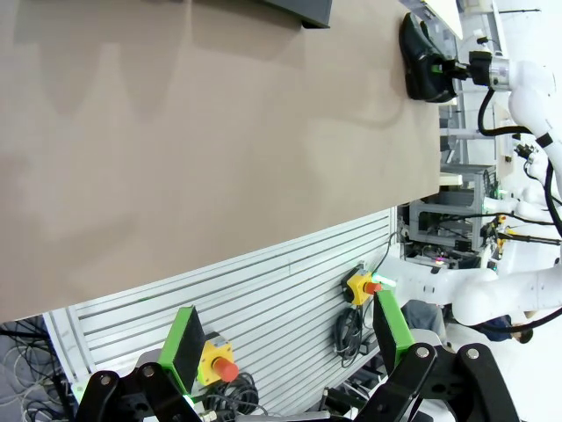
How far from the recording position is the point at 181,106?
375 mm

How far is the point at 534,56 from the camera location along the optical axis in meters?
2.698

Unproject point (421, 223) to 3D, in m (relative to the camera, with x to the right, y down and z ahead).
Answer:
(1.278, 0.069, 2.752)

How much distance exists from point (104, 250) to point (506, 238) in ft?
10.851

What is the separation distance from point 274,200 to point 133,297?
29.5cm

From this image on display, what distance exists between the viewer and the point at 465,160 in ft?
12.037

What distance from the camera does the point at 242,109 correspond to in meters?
0.439

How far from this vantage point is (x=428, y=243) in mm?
2741

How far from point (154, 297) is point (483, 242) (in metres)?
2.602

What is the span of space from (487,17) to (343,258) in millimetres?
4333

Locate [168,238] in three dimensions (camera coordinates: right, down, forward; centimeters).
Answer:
(-14.6, 2.9, 38.7)

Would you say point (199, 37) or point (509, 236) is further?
point (509, 236)

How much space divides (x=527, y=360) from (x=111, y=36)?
132.97 inches

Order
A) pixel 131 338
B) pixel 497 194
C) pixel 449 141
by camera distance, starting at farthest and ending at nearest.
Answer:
pixel 449 141, pixel 497 194, pixel 131 338

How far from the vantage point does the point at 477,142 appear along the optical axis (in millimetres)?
3524

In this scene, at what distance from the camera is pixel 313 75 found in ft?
1.740

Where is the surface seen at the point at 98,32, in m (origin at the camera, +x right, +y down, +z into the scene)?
(-0.215, -0.213, 0.283)

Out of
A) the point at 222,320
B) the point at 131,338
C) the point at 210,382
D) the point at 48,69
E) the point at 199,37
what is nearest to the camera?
the point at 48,69

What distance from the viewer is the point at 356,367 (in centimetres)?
100.9

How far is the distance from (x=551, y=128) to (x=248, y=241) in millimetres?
700

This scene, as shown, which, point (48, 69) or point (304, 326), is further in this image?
point (304, 326)

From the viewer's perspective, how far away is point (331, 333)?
90.3 centimetres
